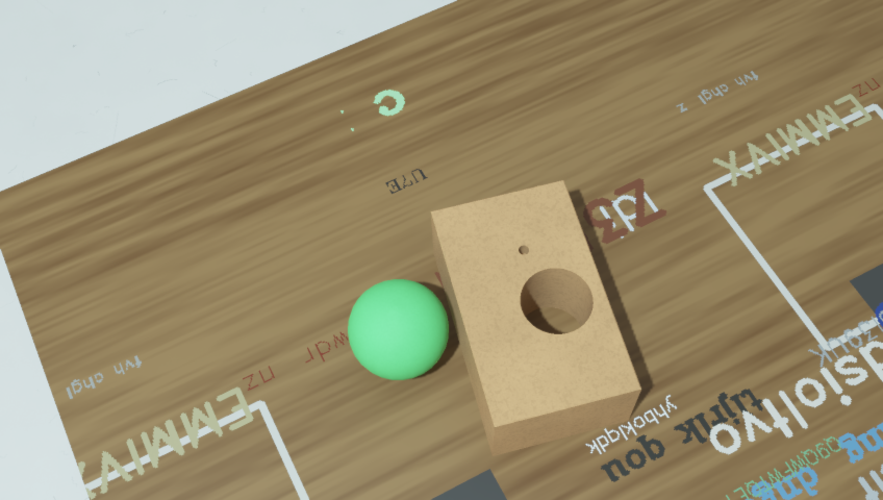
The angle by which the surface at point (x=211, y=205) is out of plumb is 90 deg.
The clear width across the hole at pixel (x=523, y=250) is 0.5 centimetres.
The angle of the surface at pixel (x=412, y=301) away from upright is 67 deg.
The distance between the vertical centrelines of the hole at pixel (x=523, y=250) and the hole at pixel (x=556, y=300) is 2.7 centimetres.
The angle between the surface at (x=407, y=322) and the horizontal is 21 deg.
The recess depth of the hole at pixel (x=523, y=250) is 0.7 centimetres.
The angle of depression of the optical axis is 62 deg.
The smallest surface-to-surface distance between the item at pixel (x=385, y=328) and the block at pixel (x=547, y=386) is 0.4 centimetres.
